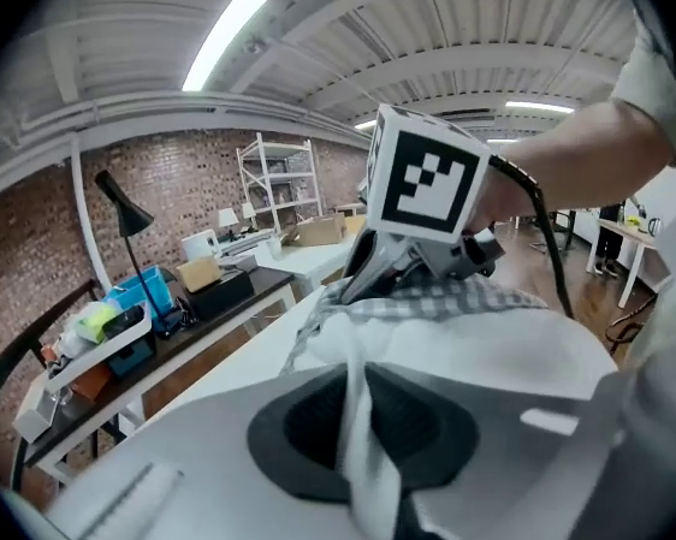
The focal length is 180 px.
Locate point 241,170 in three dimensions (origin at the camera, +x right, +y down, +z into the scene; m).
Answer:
(-1.445, -1.477, 2.366)

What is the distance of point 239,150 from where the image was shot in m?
2.31

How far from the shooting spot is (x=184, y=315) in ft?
1.61

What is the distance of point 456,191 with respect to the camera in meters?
0.09

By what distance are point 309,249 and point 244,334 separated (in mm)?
1229

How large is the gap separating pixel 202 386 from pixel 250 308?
0.34 metres

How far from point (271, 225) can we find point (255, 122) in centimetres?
176.6

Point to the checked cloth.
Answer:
[467, 302]

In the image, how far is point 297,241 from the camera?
45.16 inches

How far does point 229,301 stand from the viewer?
54.4 centimetres

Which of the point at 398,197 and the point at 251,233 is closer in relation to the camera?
the point at 398,197

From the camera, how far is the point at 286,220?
3.24 m

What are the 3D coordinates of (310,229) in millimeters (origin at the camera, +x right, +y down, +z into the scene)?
(-150, -226, 992)

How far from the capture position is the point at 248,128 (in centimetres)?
233.3

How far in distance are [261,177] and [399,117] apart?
8.969 ft

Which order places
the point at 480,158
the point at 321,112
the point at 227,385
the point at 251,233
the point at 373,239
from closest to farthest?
the point at 480,158
the point at 373,239
the point at 227,385
the point at 251,233
the point at 321,112

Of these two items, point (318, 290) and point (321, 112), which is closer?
point (318, 290)

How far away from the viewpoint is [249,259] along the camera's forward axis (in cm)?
81.9
